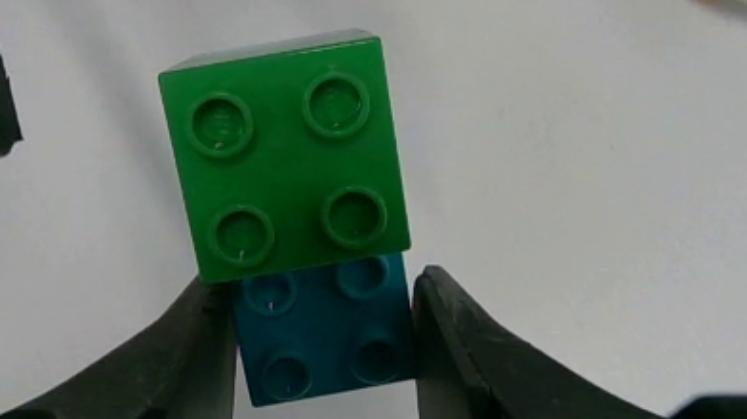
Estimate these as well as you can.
In reality, the green brick at (282, 128) is 3.2 centimetres wide.
The image puts the green brick at (282, 128) at a depth of 11.1 centimetres.
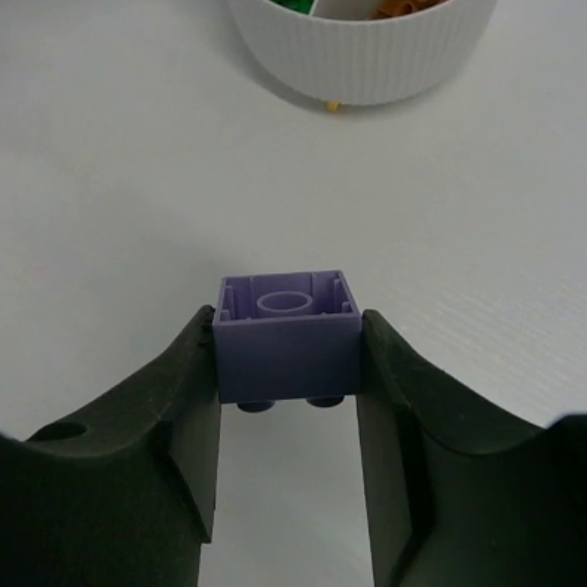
In reality, the purple brick at (286, 330) is 3.1 centimetres wide.
The image puts the purple brick at (286, 330) at a depth of 12.4 centimetres.
